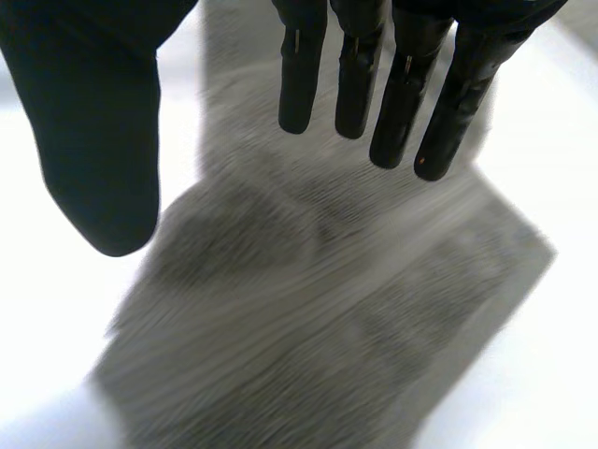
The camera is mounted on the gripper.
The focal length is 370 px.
Checking: how far is the surface at x=542, y=265 from the surface at x=471, y=135?
13.6 cm
How far from the camera would you say the surface at x=571, y=172 is?
37.9 cm
Does the camera see the surface at x=579, y=57 from a shorter distance than the surface at x=471, y=135? Yes or no?
no
What's the camera's distance to the surface at x=542, y=265?
30.3 cm
I want to know how far the surface at x=485, y=135 is from the camera.
36.5 cm
Depth of the surface at x=586, y=143 from the viewer?
42.3 cm
For this image, determine the depth of the surface at x=583, y=194.
36.5 cm
